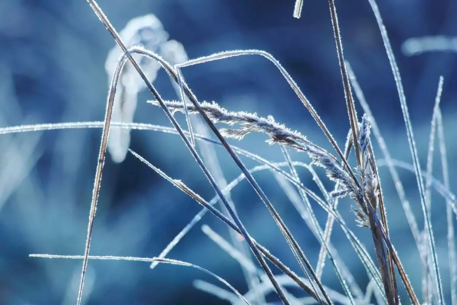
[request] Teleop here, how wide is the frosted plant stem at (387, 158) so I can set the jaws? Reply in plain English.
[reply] Probably around 4 mm.
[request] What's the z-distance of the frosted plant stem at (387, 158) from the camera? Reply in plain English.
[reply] Around 331 mm.
